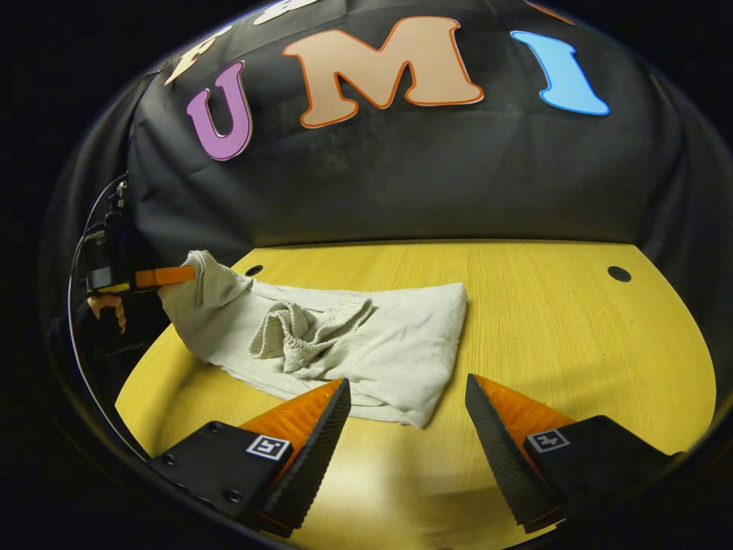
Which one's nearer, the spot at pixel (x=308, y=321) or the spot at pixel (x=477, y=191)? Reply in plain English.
Of the spot at pixel (x=477, y=191) and the spot at pixel (x=308, y=321), the one nearer the lens is the spot at pixel (x=308, y=321).
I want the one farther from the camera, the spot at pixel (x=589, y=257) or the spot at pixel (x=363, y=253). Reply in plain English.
Ranking the spot at pixel (x=589, y=257) and the spot at pixel (x=363, y=253) by depth, the farther comes out as the spot at pixel (x=363, y=253).
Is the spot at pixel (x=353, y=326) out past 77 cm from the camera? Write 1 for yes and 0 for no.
0
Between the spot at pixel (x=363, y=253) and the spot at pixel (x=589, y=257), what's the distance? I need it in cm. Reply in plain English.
The straight-line distance between the spot at pixel (x=363, y=253) and the spot at pixel (x=589, y=257) is 51.3 cm.
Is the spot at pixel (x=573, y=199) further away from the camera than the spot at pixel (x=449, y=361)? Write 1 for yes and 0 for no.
1
